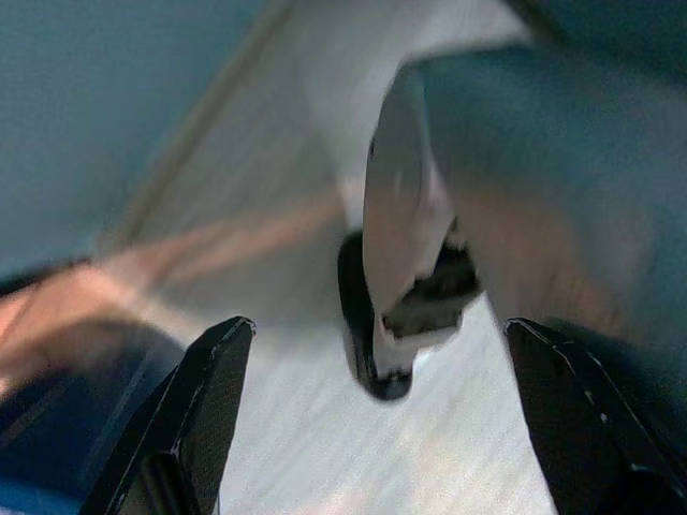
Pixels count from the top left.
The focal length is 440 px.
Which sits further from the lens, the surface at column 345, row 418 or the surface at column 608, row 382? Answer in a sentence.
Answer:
The surface at column 345, row 418 lies farther out.
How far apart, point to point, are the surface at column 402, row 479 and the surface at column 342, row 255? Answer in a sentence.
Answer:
I get 0.294 metres.
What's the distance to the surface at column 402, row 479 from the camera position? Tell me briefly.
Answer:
Depth: 0.545 metres.
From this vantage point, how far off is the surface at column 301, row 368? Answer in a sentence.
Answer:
That's 0.505 metres.
